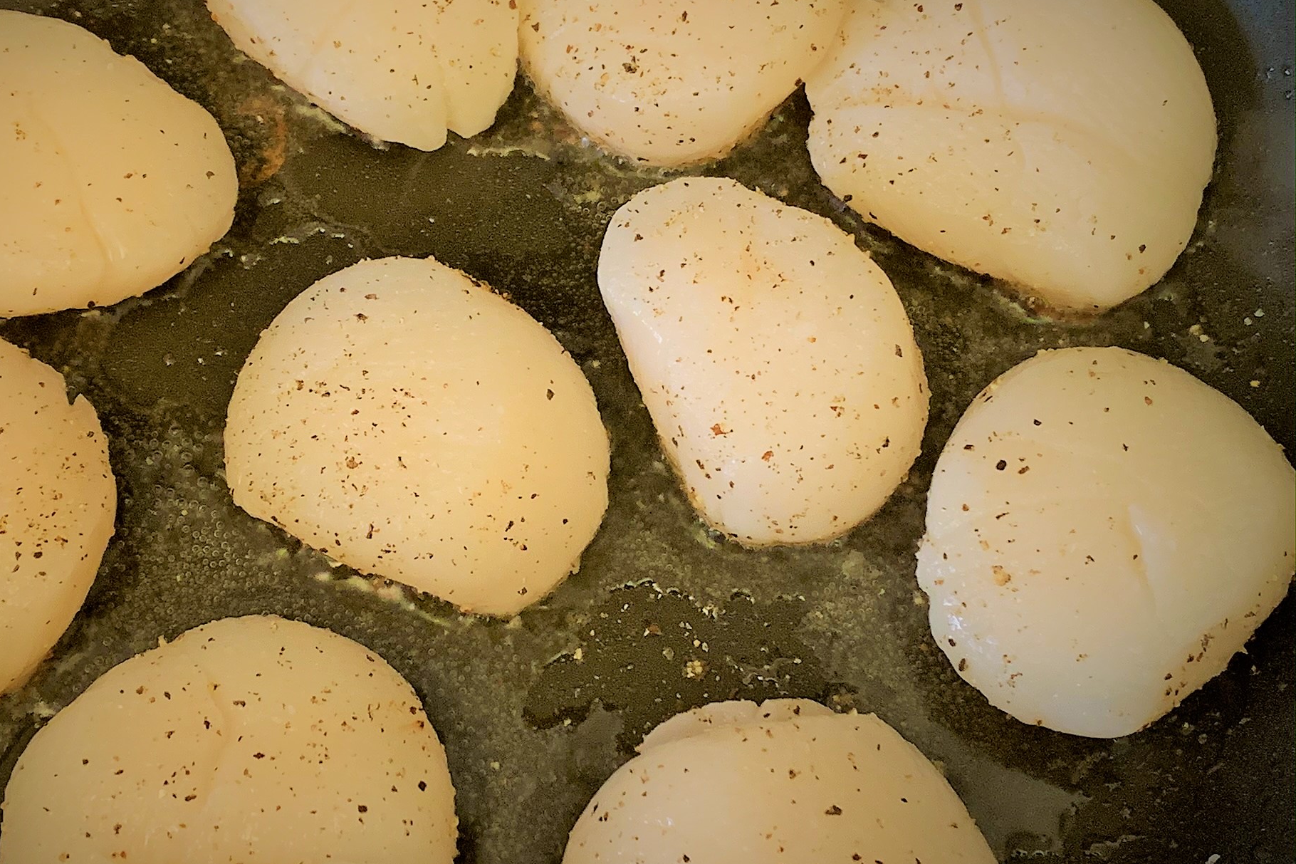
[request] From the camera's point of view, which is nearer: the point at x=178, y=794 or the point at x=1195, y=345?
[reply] The point at x=178, y=794
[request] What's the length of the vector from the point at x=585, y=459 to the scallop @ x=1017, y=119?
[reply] 57 mm
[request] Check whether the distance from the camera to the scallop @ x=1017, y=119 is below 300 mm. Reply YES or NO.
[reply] YES
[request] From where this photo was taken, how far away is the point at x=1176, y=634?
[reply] 139 mm
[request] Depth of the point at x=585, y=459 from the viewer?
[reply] 145 mm
